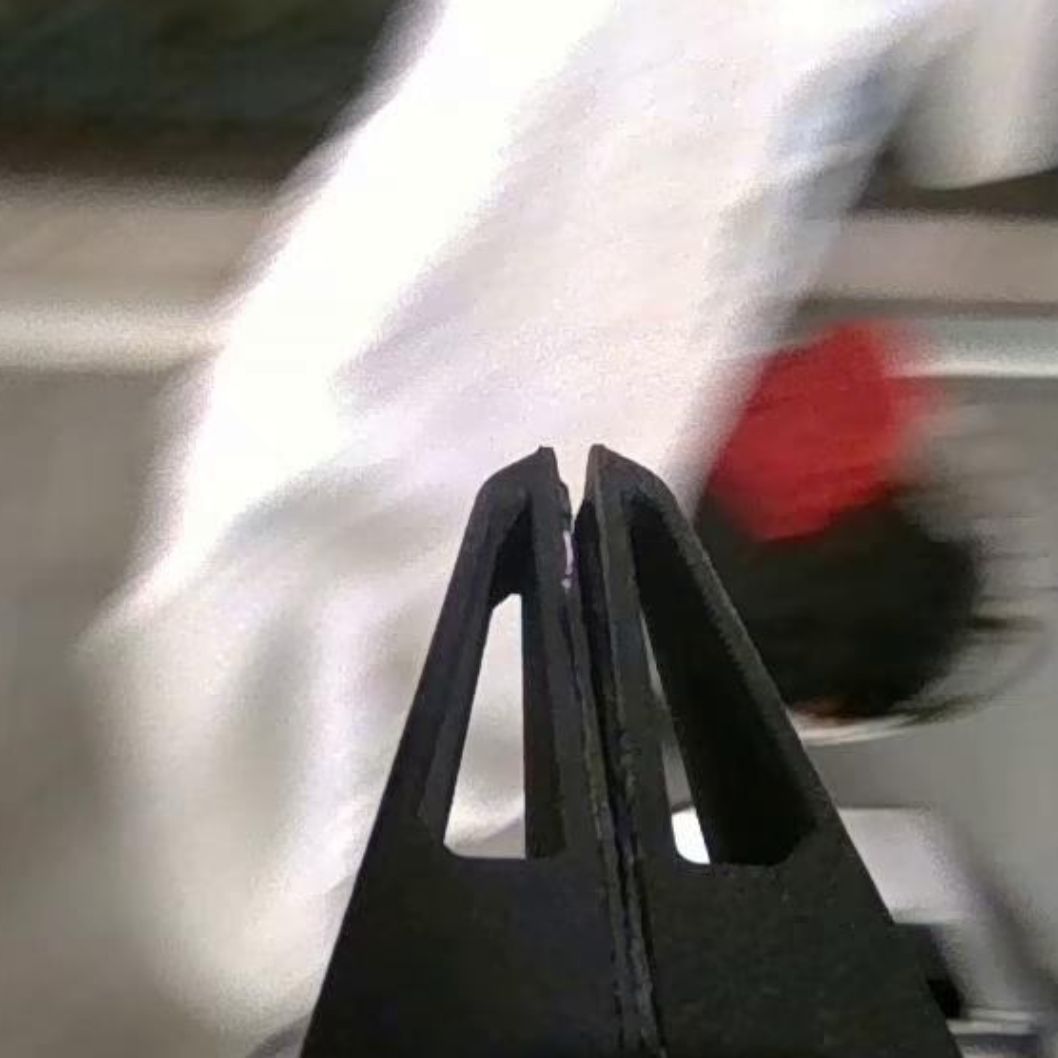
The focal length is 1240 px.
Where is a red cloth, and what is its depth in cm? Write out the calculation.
Pixel: (817, 444)
Opposite edges: (716, 498), (905, 373)
Span in pixels = √((905 − 716)² + (498 − 373)²) = 227 px
Physical span ≈ 18.6 cm
Depth = focal length × physical span ÷ span in pixels = 1240 × 18.6 ÷ 227 = 101.6 cm
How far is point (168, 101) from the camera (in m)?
1.14
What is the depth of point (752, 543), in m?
1.04
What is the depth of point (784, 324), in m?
1.21
